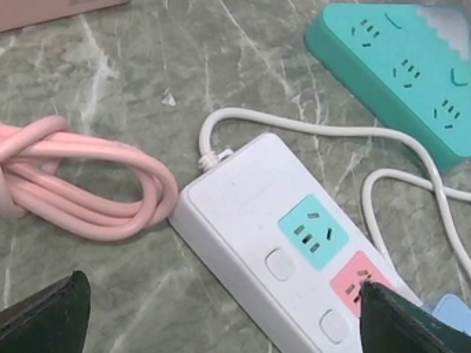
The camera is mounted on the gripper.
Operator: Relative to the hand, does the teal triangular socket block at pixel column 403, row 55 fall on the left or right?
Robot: right
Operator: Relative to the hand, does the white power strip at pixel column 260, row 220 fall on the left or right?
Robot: right
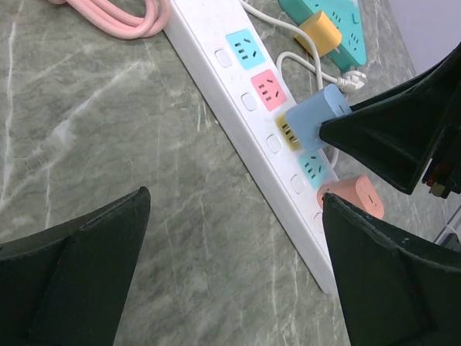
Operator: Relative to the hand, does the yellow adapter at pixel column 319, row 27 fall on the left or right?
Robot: right
